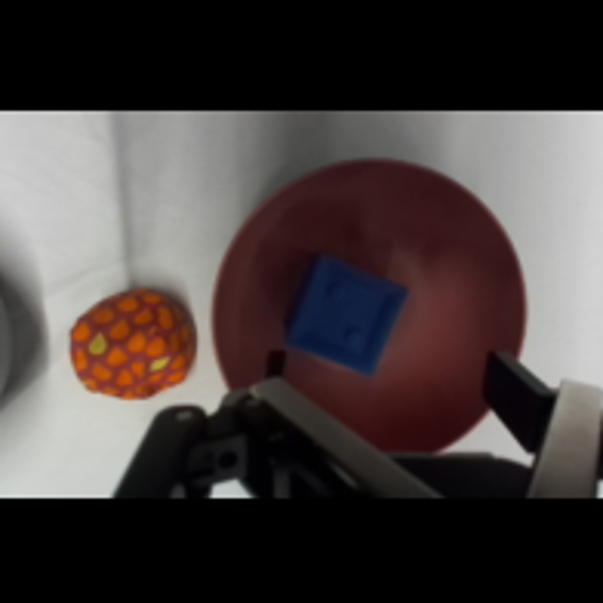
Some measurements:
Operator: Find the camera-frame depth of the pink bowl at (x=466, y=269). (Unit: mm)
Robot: 228mm
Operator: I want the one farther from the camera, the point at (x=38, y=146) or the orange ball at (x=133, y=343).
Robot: the point at (x=38, y=146)
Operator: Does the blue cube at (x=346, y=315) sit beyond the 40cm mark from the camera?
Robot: no
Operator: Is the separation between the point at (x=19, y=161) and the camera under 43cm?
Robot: yes
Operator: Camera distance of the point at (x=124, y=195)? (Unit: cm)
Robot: 24.8cm
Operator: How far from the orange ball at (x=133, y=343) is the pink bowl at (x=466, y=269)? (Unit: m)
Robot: 0.200m
